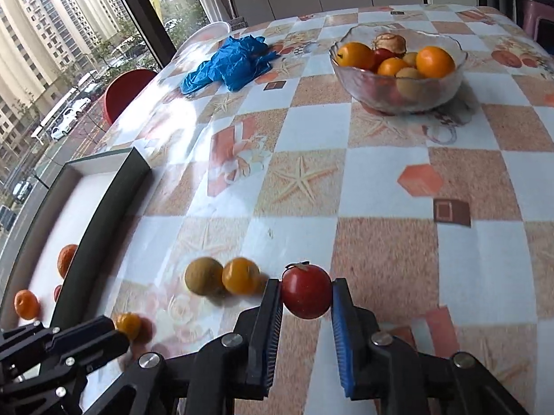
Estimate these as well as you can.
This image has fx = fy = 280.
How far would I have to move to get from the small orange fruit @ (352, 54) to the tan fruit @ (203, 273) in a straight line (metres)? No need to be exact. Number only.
0.21
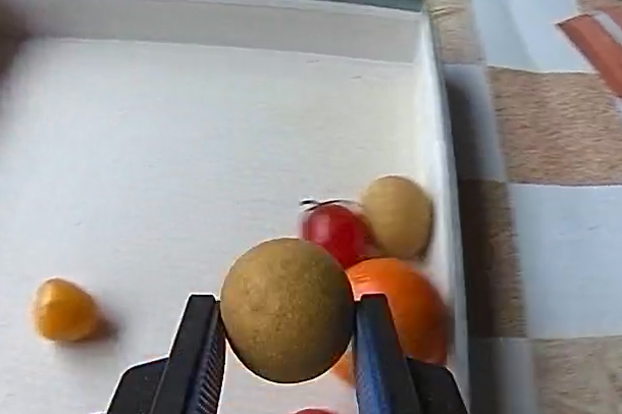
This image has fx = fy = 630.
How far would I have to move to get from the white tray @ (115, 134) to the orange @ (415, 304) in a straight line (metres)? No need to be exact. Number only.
0.14
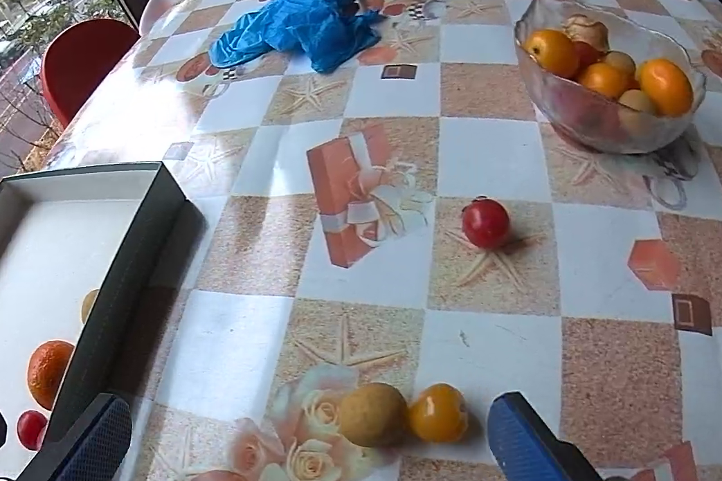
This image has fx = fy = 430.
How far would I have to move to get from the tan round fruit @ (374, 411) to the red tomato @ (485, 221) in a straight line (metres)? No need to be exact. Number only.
0.10
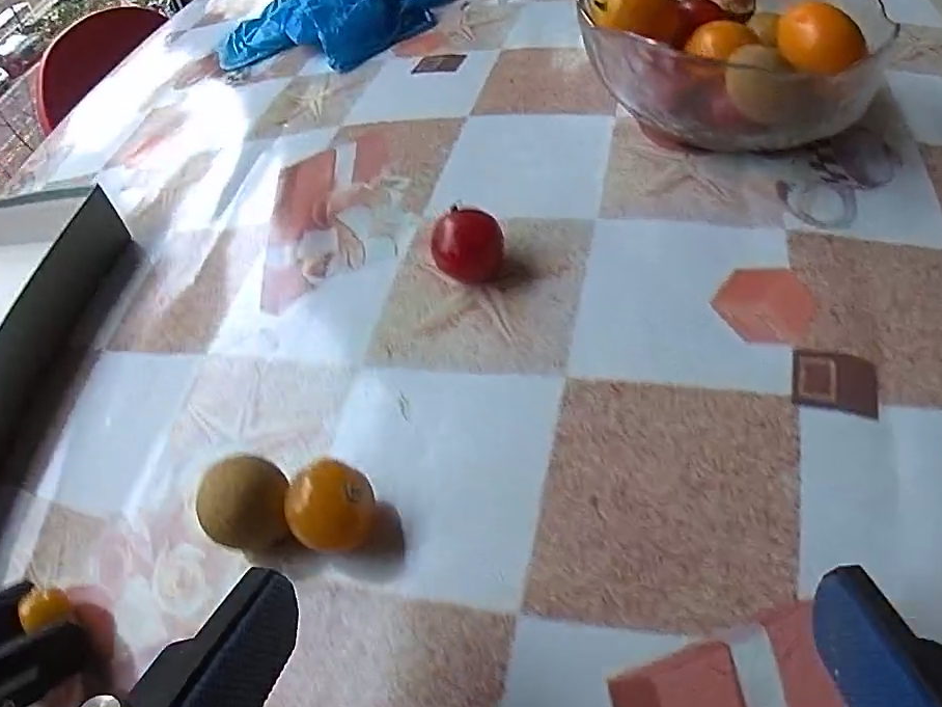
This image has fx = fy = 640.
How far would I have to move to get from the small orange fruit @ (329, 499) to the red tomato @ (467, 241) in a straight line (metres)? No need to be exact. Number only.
0.09
